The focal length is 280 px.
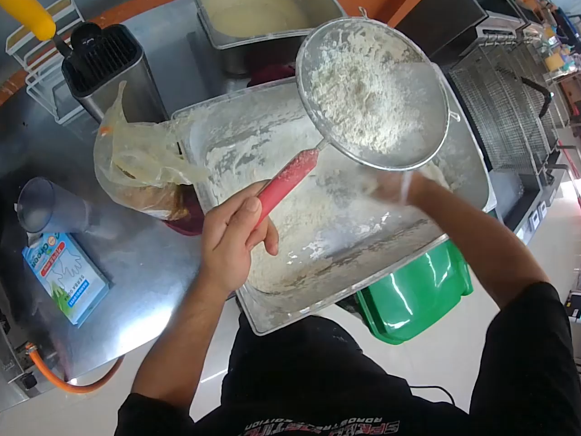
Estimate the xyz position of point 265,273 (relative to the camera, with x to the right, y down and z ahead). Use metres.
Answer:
(-0.042, 0.093, 0.467)

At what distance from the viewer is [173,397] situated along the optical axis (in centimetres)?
29.9

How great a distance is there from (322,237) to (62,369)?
2.030 ft

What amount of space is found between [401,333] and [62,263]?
818 millimetres

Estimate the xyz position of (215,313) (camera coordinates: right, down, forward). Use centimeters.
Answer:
(-8.5, 10.8, 29.8)

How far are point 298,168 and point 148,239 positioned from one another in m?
0.327

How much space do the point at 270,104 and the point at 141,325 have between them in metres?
0.444

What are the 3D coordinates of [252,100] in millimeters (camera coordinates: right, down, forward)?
(-54, -175, 386)

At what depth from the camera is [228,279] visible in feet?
0.889

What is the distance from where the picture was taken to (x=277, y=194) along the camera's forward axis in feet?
0.921

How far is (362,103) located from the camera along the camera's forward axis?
33.9cm

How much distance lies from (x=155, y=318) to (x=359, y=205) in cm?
44.2

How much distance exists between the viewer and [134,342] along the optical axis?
421 mm

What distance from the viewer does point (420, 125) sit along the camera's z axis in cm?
36.6

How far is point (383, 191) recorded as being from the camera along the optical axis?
43.0 centimetres

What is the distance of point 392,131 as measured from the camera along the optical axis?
0.367 m

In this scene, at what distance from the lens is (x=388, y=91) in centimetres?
35.7
